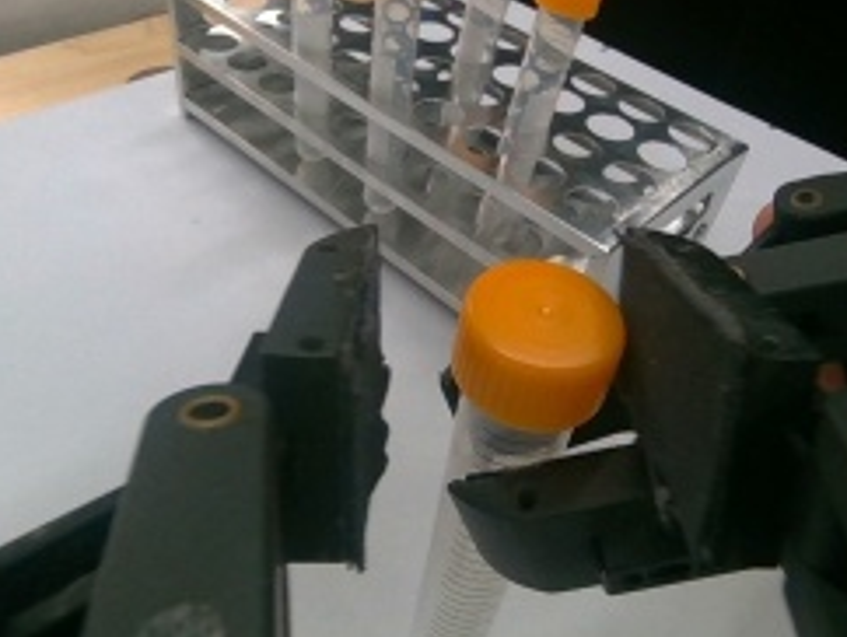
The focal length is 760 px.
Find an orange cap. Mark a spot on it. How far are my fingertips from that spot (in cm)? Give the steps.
Where the fingertips would meet: pixel (490, 293), depth ≈ 11.2 cm
Orange cap: pixel (540, 341), depth ≈ 8.8 cm
Forward = object depth − fingertip depth = 8.8 − 11.2 = -2.4 cm
Right of the fingertips ≈ 0.4 cm
Down from the fingertips ≈ 0.5 cm
Distance = √(forward² + right² + down²) = √((-2.4)² + 0.4² + 0.5²) = 2.5 cm
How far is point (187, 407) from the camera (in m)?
0.074
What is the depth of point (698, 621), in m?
0.225
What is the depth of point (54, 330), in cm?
27.9
